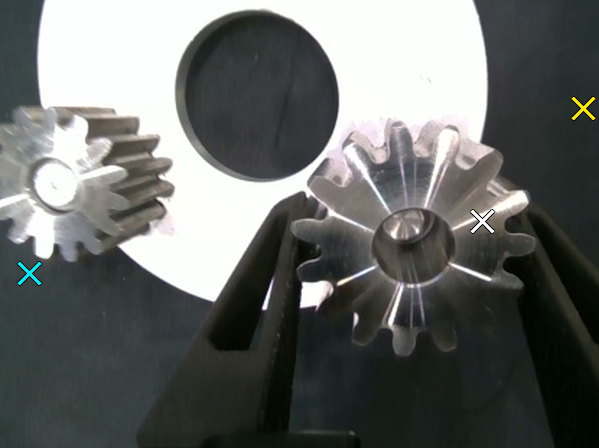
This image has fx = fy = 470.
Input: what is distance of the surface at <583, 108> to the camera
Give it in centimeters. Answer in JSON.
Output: {"answer_cm": 13.3}
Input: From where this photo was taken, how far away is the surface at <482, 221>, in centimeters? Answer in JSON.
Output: {"answer_cm": 8.9}
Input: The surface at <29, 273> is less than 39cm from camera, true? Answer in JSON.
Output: {"answer": true}
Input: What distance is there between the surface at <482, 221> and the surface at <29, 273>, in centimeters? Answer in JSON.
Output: {"answer_cm": 16.4}
